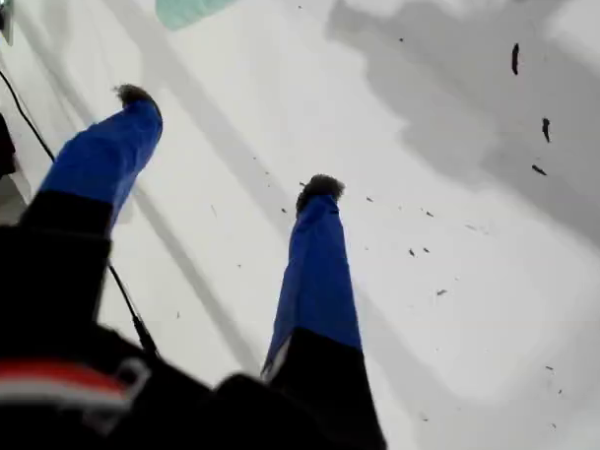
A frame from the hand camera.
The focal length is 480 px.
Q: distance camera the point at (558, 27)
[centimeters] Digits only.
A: 16.4
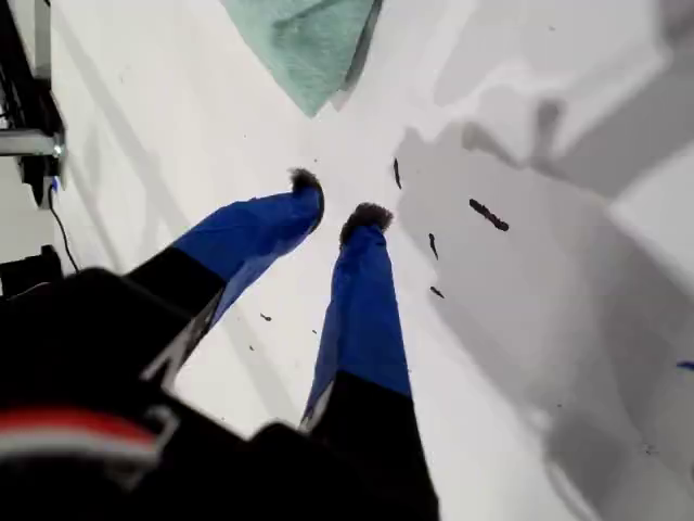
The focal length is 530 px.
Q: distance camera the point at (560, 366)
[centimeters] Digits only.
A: 15.1
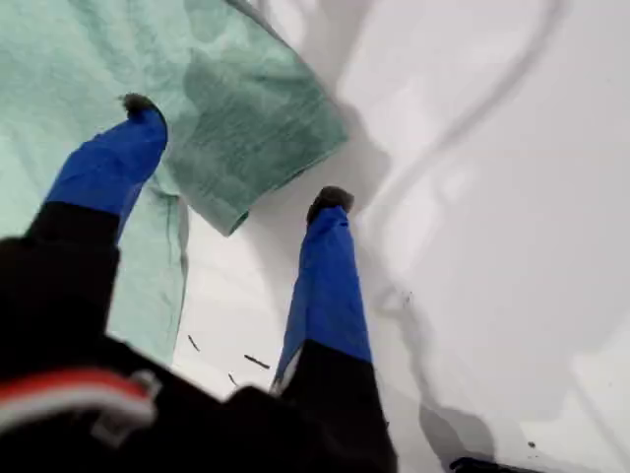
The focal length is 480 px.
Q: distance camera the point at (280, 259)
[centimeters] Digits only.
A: 24.3
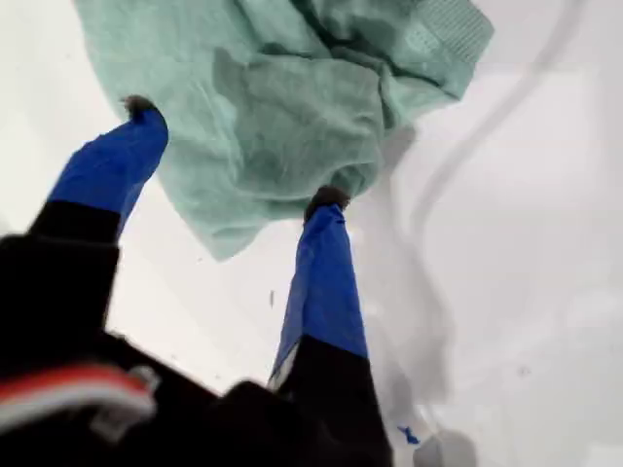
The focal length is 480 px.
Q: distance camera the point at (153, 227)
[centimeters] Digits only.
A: 30.3
